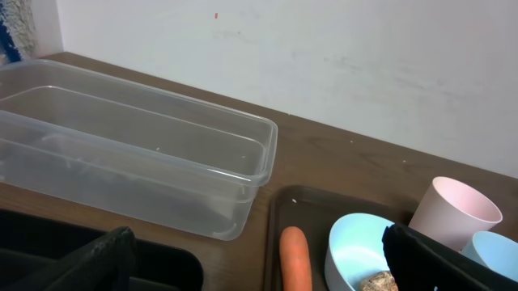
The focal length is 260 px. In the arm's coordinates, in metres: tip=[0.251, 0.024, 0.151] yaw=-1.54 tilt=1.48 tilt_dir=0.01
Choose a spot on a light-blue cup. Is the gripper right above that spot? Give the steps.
Light-blue cup: pixel (491, 250)
Spot straight below the gripper: below the picture
Error right in the picture ~ 0.264 m
Error up in the picture ~ 0.107 m
Picture right, in the arm's axes = (cos(yaw), sin(yaw)) = (cos(-1.54), sin(-1.54)) = (0.031, -1.000)
Picture up, in the arm's axes = (-sin(yaw), cos(yaw)) = (1.000, 0.031)
Move = error right * picture right + error up * picture up = 0.264 * (0.031, -1.000) + 0.107 * (1.000, 0.031) = (0.115, -0.261) m
New position = tip + move = (0.251, 0.024) + (0.115, -0.261) = (0.366, -0.237) m
Distance to move = sqrt(0.115**2 + (-0.261)**2) = 0.285 m
Lined up (within 0.02 m)? 0.285 >= 0.02, so no
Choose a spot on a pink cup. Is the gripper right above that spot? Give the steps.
Pink cup: pixel (456, 212)
Spot straight below the gripper: below the picture
Error right in the picture ~ 0.242 m
Error up in the picture ~ 0.143 m
Picture right, in the arm's axes = (cos(yaw), sin(yaw)) = (cos(-1.54), sin(-1.54)) = (0.031, -1.000)
Picture up, in the arm's axes = (-sin(yaw), cos(yaw)) = (1.000, 0.031)
Move = error right * picture right + error up * picture up = 0.242 * (0.031, -1.000) + 0.143 * (1.000, 0.031) = (0.151, -0.238) m
New position = tip + move = (0.251, 0.024) + (0.151, -0.238) = (0.402, -0.214) m
Distance to move = sqrt(0.151**2 + (-0.238)**2) = 0.282 m
Lined up (within 0.02 m)? 0.282 >= 0.02, so no
